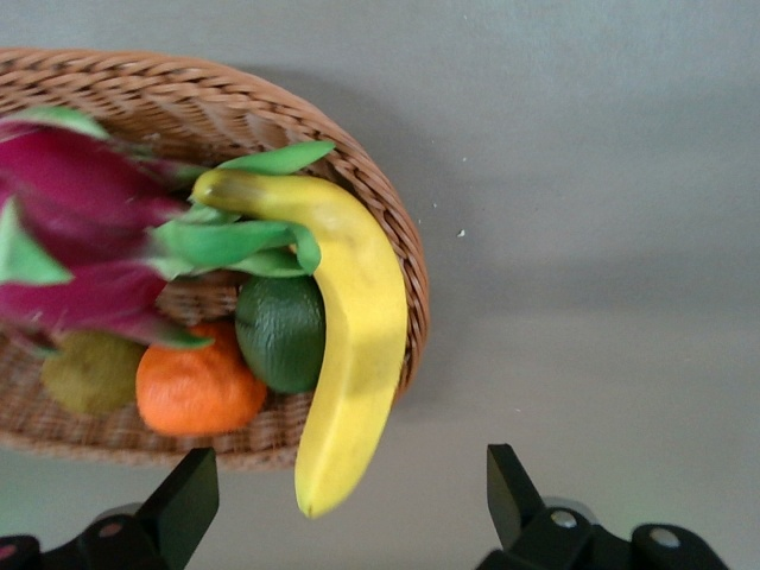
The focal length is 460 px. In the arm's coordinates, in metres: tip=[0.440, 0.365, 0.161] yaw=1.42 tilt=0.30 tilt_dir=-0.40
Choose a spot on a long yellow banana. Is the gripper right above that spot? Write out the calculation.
Long yellow banana: pixel (360, 279)
Spot straight below the gripper: (368, 359)
Error right in the picture ≈ -0.003 m
Error up in the picture ≈ 0.041 m
Picture right, in the arm's axes = (cos(yaw), sin(yaw)) = (cos(1.42), sin(1.42)) = (0.150, 0.989)
Picture up, in the arm's axes = (-sin(yaw), cos(yaw)) = (-0.989, 0.150)
Move = error right · picture right + error up · picture up = -0.003 · (0.150, 0.989) + 0.041 · (-0.989, 0.150) = (-0.041, 0.003) m
Target = tip + move = (0.440, 0.365) + (-0.041, 0.003) = (0.399, 0.368) m
Length of the move = √((-0.041)² + 0.003²) = 0.041 m
Lined up (within 0.02 m)? 0.041 ≥ 0.02, so no
